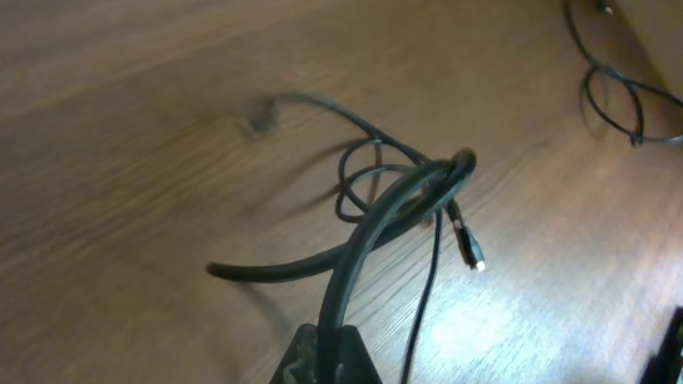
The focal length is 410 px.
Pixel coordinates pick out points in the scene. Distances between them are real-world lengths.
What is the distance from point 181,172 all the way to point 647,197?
2.231 feet

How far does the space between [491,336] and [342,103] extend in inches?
11.01

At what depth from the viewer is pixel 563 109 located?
0.587m

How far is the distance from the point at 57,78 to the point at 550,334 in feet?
1.728

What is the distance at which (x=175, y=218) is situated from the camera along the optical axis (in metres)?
0.300

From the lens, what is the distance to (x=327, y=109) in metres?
0.392

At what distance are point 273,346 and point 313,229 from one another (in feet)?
0.331

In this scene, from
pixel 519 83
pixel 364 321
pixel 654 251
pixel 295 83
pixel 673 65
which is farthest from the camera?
pixel 673 65

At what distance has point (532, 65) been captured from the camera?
0.580 metres

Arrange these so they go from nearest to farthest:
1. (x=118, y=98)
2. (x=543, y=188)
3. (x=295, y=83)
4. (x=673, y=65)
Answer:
(x=118, y=98) → (x=295, y=83) → (x=543, y=188) → (x=673, y=65)

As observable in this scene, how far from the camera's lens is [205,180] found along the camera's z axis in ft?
1.044

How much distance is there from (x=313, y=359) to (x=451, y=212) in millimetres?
373

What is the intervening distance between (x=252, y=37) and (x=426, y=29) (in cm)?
22.3

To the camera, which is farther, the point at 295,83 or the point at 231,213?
the point at 295,83

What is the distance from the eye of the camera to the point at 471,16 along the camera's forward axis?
21.40 inches

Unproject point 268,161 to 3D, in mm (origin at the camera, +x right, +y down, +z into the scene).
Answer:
(-63, -26, 348)

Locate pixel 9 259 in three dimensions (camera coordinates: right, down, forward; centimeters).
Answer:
(-20.7, 4.2, 24.6)

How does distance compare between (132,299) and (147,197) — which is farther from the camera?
(147,197)

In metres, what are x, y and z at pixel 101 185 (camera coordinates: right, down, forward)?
(-0.169, -0.005, 0.283)

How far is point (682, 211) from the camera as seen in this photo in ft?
2.226

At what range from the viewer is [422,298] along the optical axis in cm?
38.5

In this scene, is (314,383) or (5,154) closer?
(314,383)

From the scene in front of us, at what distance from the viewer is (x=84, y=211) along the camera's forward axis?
0.273 m
